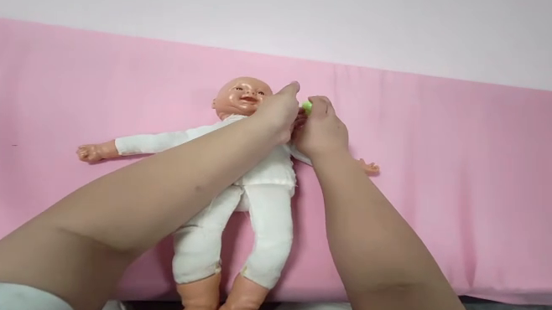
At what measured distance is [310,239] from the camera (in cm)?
37.6

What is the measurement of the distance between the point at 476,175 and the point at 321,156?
14.54 inches

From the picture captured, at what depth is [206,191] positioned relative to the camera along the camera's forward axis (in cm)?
29.5

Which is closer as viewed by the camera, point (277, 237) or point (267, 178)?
point (277, 237)

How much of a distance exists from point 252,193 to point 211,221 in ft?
0.209

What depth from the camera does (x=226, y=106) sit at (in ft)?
1.490

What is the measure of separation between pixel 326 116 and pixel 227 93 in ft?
0.596

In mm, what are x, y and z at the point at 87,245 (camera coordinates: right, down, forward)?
(-148, 93, 223)

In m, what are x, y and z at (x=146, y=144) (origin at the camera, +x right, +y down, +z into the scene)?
(-0.211, -0.024, 0.442)

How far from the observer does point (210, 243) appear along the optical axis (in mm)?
302

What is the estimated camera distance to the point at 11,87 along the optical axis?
553 millimetres

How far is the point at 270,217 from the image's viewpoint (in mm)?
330

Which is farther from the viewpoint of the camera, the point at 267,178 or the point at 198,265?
the point at 267,178

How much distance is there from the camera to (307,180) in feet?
1.489

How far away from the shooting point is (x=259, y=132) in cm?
32.7

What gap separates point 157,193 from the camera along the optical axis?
261 millimetres

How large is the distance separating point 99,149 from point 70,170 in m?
0.058

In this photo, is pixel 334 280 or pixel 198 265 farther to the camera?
pixel 334 280

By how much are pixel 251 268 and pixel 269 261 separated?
0.069 ft

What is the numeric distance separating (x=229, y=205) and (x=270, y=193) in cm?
5.5

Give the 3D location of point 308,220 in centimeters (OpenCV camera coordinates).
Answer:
(4.9, 12.7, 39.8)
